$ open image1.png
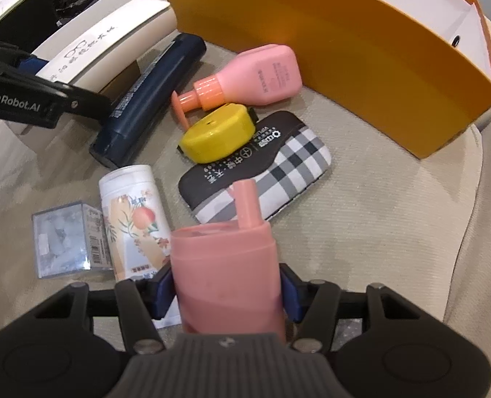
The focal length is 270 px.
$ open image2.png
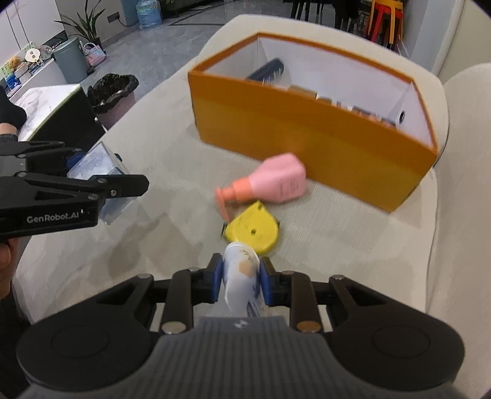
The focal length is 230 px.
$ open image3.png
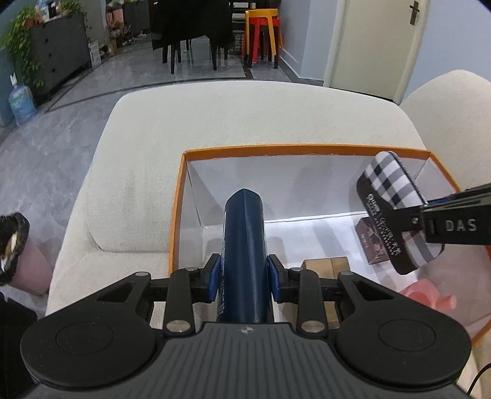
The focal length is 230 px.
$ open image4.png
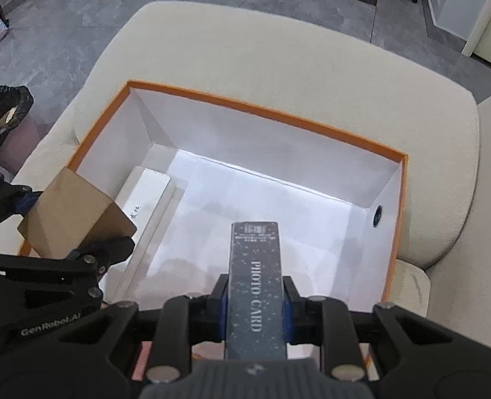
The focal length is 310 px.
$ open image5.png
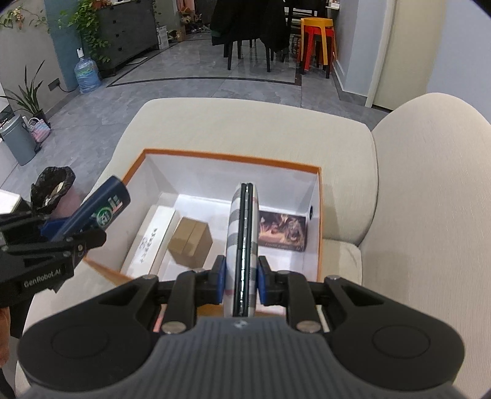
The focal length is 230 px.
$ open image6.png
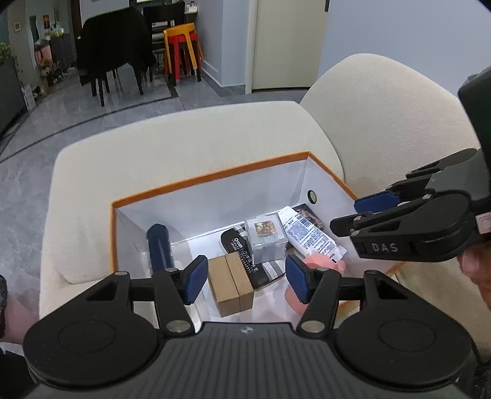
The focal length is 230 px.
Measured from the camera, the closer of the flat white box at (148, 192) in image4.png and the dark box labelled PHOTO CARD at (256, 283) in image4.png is the dark box labelled PHOTO CARD.
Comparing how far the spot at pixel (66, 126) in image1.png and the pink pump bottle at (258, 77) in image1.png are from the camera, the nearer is the pink pump bottle at (258, 77) in image1.png.
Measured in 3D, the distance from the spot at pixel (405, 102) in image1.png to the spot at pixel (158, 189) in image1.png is 0.199 m.
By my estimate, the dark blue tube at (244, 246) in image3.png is 0.134 m from the camera.
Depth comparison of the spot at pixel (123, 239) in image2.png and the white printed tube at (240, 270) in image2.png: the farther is the spot at pixel (123, 239) in image2.png.
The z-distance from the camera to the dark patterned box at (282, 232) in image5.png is 0.358 m.
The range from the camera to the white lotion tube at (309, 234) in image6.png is 0.309 m.
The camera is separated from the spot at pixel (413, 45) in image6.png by 0.361 m.
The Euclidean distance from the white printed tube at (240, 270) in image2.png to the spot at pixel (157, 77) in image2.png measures 1.448 m.
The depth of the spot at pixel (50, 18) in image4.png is 1.427 m.
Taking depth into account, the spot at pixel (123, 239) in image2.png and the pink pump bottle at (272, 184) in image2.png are 0.195 m apart.
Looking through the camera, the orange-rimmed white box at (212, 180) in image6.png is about 0.292 m away.
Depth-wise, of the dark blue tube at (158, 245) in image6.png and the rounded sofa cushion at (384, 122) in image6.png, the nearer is the dark blue tube.
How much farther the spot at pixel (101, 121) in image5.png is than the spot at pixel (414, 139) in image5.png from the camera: 1.128 m.
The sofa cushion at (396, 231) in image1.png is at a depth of 0.199 m.
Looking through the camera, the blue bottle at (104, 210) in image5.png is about 0.203 m away.
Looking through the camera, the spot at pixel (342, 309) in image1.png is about 0.087 m away.
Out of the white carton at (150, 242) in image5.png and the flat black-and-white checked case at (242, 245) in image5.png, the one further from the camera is the white carton.
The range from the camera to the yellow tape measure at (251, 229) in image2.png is 0.243 m.
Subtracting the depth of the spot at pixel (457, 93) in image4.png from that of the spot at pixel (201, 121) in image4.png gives -0.052 m.
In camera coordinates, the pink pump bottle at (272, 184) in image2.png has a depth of 0.245 m.
